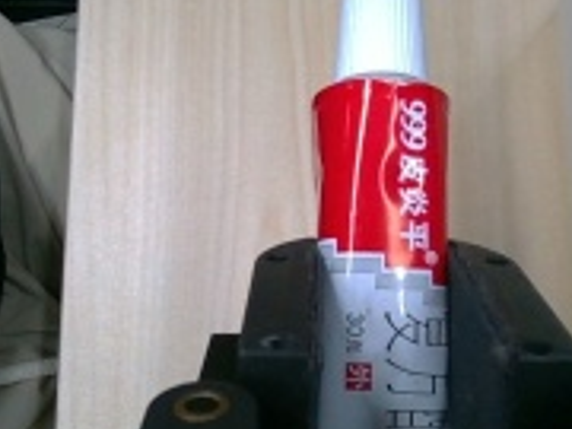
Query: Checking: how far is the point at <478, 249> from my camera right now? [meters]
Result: 0.106
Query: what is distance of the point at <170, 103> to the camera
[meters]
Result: 0.250
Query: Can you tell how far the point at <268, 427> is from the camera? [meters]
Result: 0.076
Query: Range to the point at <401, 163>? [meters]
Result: 0.106
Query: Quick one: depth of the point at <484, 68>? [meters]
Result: 0.246
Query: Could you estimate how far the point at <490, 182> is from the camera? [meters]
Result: 0.233
